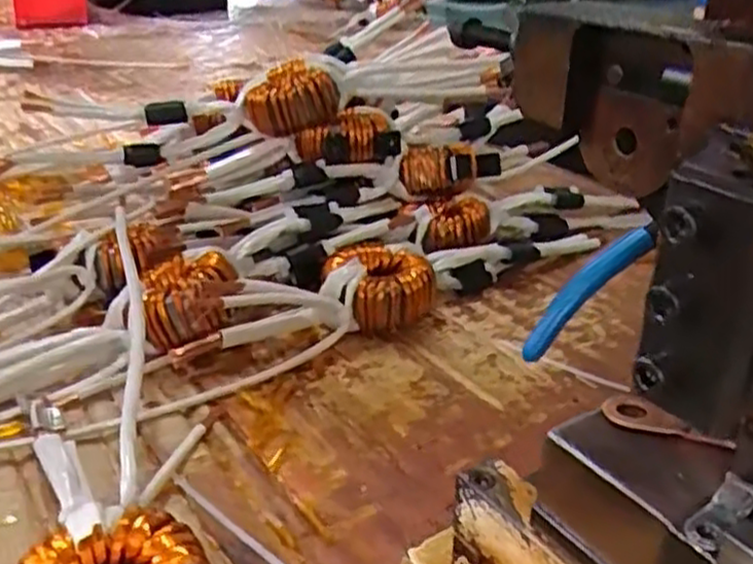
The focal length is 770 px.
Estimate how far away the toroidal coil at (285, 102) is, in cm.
64.9
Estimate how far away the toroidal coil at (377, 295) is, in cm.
56.5
